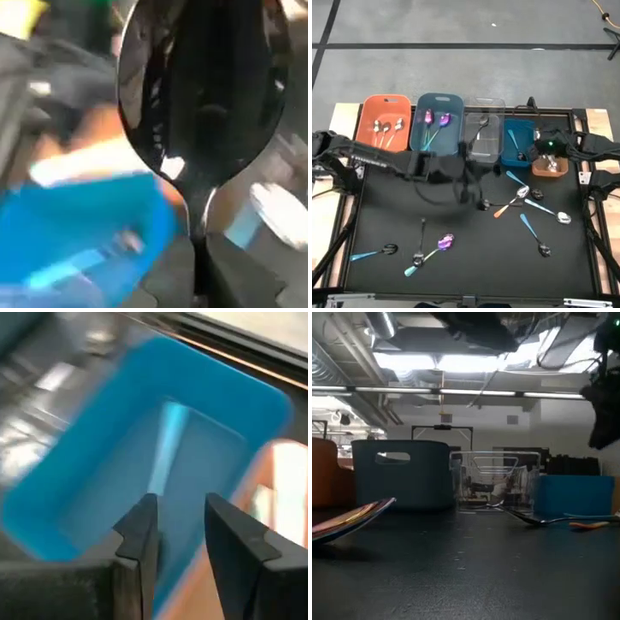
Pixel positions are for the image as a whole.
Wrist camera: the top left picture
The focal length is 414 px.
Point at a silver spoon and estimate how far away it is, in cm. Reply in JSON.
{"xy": [205, 73], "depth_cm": 10.1}
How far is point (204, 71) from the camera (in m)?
0.101
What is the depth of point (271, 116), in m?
0.101
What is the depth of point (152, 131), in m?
0.103
